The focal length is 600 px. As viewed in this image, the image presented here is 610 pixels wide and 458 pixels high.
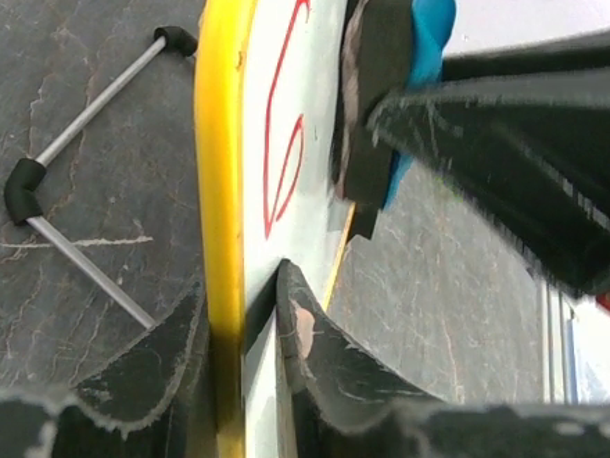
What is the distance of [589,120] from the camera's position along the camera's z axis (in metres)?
0.156

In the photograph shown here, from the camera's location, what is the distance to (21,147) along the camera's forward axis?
0.220 metres

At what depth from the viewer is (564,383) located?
607 millimetres

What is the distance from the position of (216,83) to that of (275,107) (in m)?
0.024

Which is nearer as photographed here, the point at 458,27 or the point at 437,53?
the point at 437,53

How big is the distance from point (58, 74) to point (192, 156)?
7.6 cm

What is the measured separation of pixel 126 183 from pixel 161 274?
0.139ft

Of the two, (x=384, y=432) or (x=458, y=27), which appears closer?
(x=384, y=432)

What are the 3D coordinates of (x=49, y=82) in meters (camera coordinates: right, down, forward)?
(-0.107, -0.061, 0.241)

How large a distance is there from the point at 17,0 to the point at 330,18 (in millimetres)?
176

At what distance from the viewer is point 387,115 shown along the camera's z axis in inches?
7.05

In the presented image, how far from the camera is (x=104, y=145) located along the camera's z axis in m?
0.253

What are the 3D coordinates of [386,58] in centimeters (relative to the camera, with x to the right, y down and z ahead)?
(2.3, -4.8, 17.0)

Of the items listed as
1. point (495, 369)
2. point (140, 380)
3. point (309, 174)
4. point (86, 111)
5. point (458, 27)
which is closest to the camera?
point (140, 380)

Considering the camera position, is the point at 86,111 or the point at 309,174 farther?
the point at 86,111

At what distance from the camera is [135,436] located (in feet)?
0.139

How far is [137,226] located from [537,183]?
15.9 centimetres

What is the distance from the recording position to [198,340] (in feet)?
0.316

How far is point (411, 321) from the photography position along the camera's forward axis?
0.414 m

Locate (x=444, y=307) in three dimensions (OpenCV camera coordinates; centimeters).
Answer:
(10.3, 5.8, 46.1)

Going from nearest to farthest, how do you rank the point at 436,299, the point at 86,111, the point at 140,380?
the point at 140,380 → the point at 86,111 → the point at 436,299

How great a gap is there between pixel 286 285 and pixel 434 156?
0.254ft

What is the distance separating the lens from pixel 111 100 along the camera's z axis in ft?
0.870
